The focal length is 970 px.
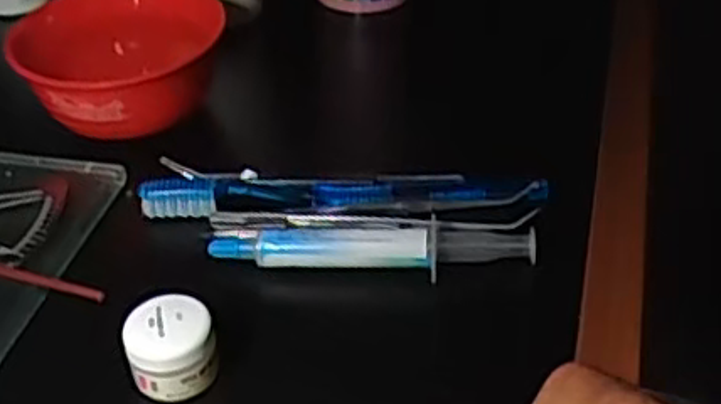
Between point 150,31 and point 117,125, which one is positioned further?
point 150,31

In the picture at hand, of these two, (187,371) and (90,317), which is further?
(90,317)

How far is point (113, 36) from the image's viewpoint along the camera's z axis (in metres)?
0.520

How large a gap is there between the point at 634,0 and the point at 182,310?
0.740 m

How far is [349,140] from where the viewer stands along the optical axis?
2.576ft

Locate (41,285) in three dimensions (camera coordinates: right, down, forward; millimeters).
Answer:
(-133, 35, 404)

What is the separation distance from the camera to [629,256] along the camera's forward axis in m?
0.411

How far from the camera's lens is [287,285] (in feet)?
1.385

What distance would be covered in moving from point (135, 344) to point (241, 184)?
117 millimetres

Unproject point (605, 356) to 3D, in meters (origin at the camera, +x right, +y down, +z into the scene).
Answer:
(0.096, 0.060, 0.383)

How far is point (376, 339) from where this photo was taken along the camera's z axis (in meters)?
0.424

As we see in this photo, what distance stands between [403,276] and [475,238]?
0.116 feet

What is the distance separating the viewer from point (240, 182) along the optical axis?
1.486 ft

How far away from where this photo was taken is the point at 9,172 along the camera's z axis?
473 millimetres

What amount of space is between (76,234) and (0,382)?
0.291 ft

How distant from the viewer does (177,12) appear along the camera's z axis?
53.8cm

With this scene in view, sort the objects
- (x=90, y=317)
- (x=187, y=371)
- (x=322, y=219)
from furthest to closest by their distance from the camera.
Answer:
(x=322, y=219) → (x=90, y=317) → (x=187, y=371)

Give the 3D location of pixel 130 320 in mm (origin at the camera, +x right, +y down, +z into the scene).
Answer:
(-86, 44, 364)

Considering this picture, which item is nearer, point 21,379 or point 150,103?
point 21,379

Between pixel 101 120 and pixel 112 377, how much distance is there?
0.150 m

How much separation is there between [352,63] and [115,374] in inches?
15.20

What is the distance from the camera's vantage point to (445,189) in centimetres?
45.2

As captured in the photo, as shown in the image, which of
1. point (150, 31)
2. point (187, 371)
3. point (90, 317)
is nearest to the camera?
point (187, 371)
